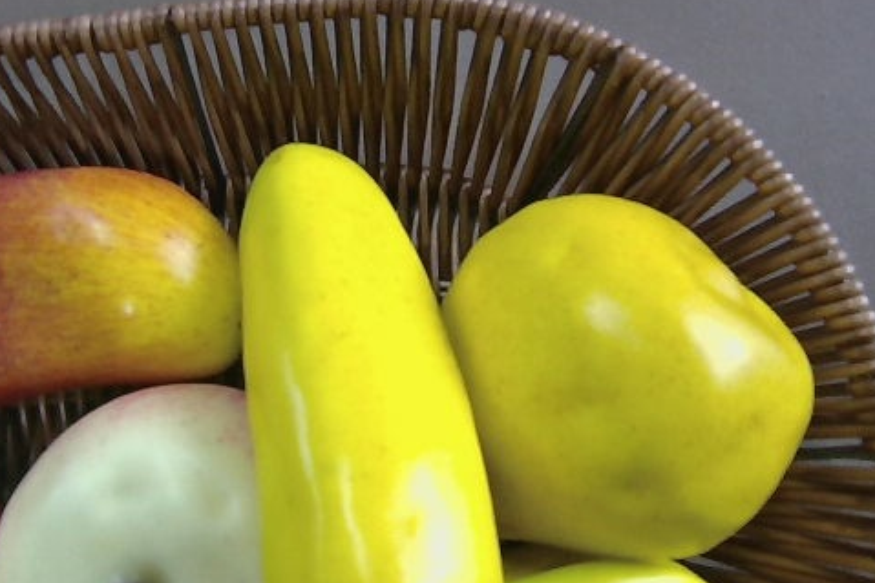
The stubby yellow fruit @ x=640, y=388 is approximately 6.5 cm in width.
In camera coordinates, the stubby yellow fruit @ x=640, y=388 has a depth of 14.9 cm.
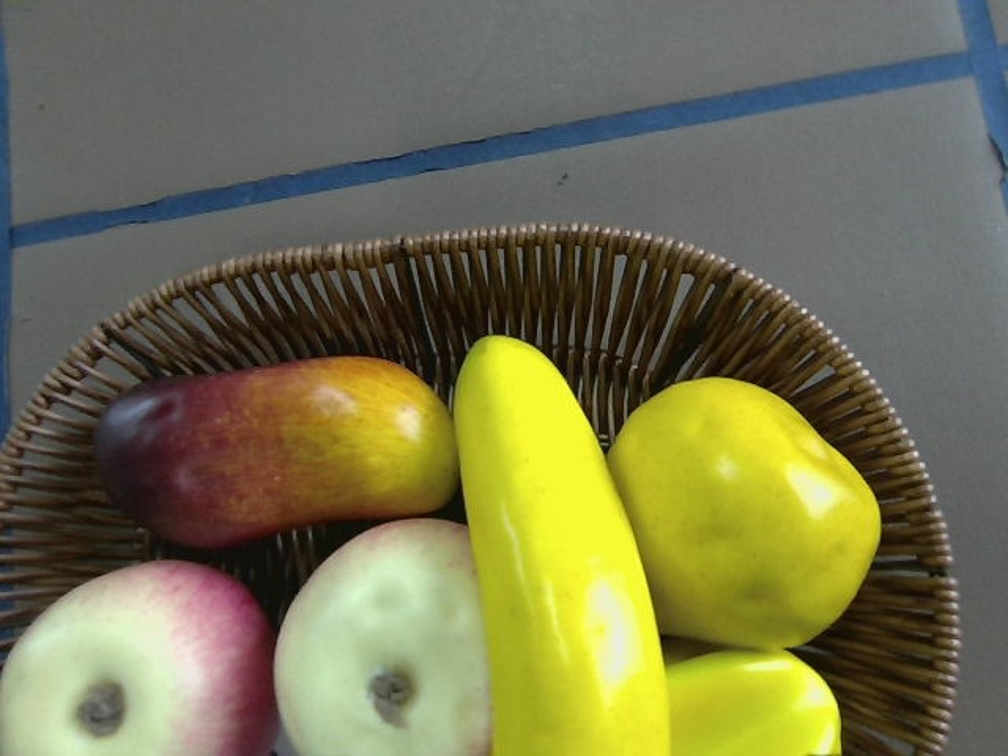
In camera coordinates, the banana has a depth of 16.2 cm.
